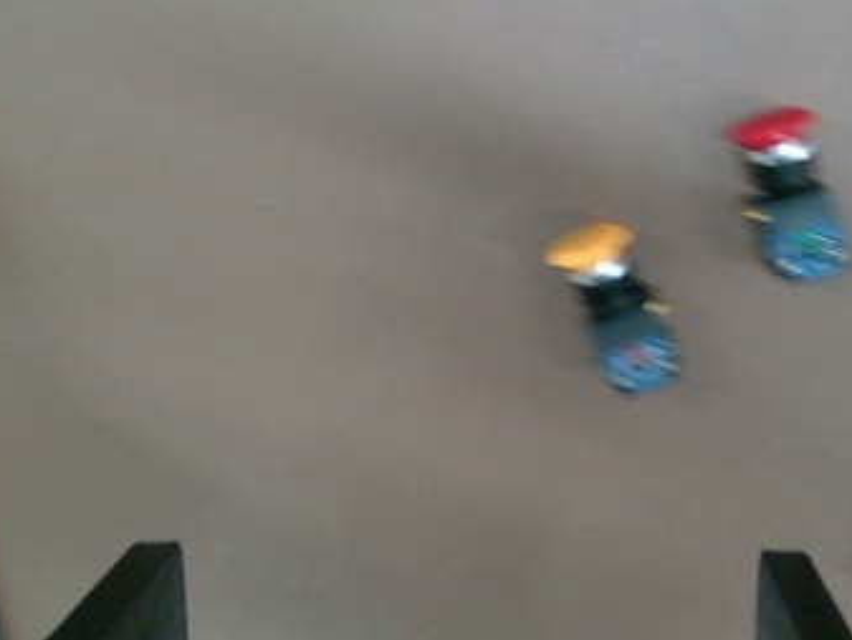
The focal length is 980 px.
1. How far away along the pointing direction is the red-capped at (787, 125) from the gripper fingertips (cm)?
Something like 29.4 cm.
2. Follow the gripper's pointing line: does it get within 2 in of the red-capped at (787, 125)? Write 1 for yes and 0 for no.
0
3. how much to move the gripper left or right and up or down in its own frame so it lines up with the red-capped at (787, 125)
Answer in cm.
The gripper should go 12.5 cm to the right and 6.9 cm up.
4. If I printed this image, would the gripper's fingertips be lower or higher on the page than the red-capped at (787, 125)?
The gripper's fingertips are lower in the image.
